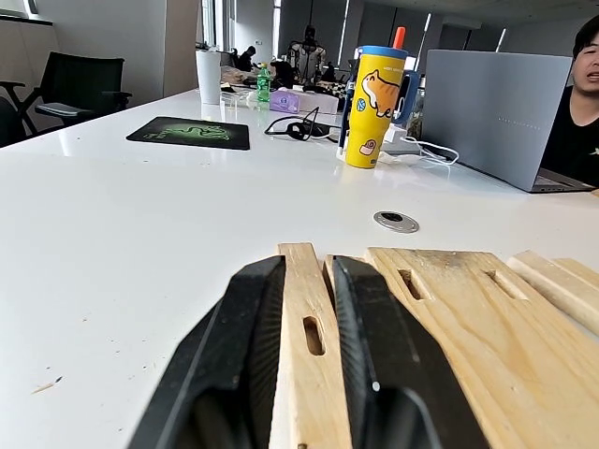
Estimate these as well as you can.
So which is further, point [24, 427] or point [520, 58]?
Looks like point [520, 58].
What's the camera depth reading for point [30, 326]? [cm]
The camera is 17.6 cm from point [30, 326].
Depth of point [361, 199] from the viewer? [cm]
Around 43.3 cm.
what depth is point [540, 425] at
[cm]
I'd estimate 13.7 cm.
